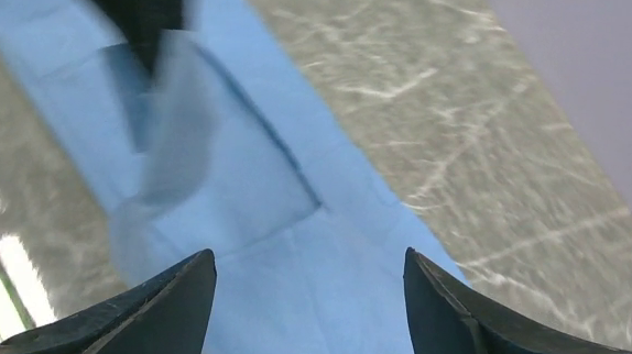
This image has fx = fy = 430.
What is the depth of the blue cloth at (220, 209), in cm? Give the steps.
Real span ≈ 27.9 cm
Endpoints: (129, 282), (334, 119)
Span in pixels = √((334 - 129)² + (282 - 119)²) = 262 px
Depth = focal length · real span / span in pixels = 430 · 27.9 / 262 = 45.8 cm
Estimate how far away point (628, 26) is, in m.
0.533
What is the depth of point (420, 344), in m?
0.124
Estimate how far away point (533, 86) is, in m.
0.641
